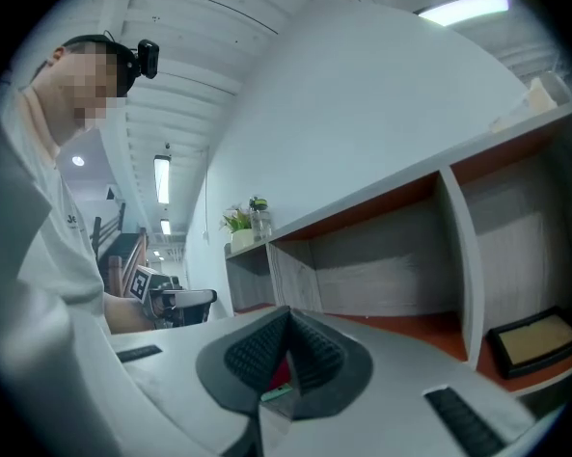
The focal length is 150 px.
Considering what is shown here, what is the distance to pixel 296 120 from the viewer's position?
1.428ft

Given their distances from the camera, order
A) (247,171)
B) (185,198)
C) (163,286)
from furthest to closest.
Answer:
(185,198)
(247,171)
(163,286)

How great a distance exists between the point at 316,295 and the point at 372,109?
47.2 centimetres

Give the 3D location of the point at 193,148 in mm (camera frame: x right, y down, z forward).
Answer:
(-1248, -1067, 1642)

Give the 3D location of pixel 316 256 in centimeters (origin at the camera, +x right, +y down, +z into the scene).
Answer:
(7.8, 7.3, 36.0)

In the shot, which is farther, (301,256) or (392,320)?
(301,256)

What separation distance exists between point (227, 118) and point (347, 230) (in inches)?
59.71

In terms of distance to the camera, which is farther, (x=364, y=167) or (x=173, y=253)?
(x=173, y=253)

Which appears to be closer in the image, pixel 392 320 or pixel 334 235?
pixel 392 320

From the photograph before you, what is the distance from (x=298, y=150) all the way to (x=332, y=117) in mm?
142

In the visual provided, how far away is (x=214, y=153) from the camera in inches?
52.66

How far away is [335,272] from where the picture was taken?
12.50 inches

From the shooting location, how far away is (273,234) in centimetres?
29.4

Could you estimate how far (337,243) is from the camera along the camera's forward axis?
0.32m

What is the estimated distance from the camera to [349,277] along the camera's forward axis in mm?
289

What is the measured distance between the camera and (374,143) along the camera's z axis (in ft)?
0.83

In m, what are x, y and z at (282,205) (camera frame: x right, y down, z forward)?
(-0.013, -0.075, 0.477)

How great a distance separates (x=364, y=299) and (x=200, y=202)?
2104mm

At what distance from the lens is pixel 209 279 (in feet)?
4.37

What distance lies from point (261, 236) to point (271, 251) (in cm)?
16.5

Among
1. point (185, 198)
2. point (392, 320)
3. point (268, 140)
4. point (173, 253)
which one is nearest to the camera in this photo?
point (392, 320)

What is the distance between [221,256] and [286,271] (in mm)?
830

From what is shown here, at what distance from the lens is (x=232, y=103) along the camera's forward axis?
1.07 metres
